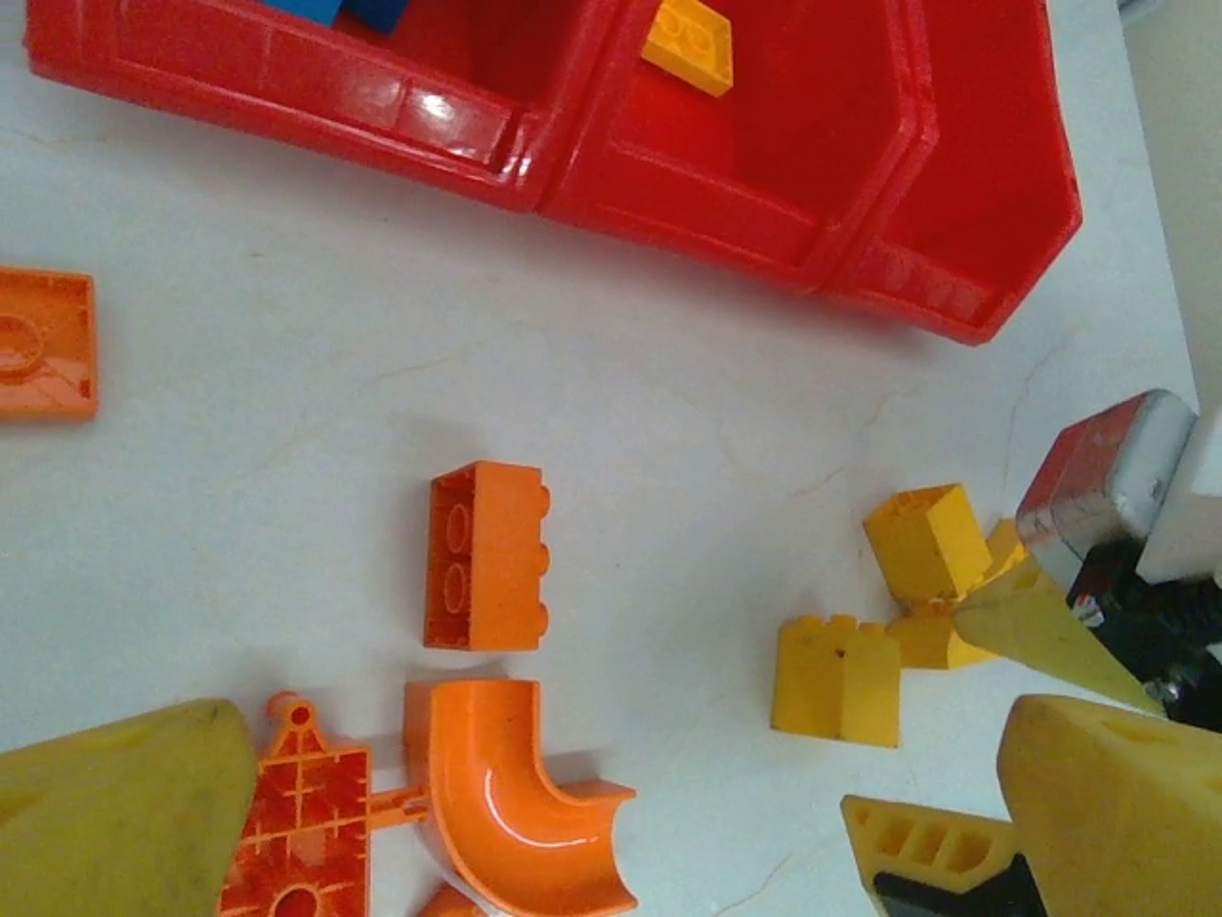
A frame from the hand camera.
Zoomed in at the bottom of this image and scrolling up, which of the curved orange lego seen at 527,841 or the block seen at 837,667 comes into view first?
The curved orange lego.

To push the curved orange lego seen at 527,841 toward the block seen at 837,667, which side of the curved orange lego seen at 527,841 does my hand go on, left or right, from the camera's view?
Left.

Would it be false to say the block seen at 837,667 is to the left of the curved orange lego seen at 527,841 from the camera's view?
Yes.

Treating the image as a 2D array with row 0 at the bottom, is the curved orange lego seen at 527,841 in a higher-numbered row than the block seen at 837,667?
No.

